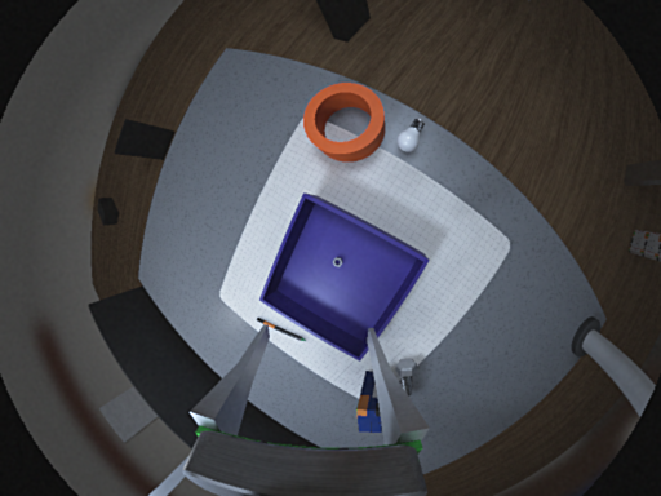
| the surface at x=226, y=110 horizontal side vs hand | left |
| hand-cam up/down offset from the gripper axis to the box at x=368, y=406 | down by 17.6 cm |
| the bulb gripper-relative location | right by 11.5 cm / up by 19.4 cm / forward by 12.5 cm |
| fingertip offset to the bolt | right by 12.9 cm / down by 14.9 cm / forward by 9.1 cm |
| L/R offset from the jaws to the roll of tape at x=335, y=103 | right by 1.5 cm |
| hand lateral shift for the tray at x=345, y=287 | right by 3.2 cm |
| Hand cam up/down from the tool axis for the surface at x=226, y=110 | up |
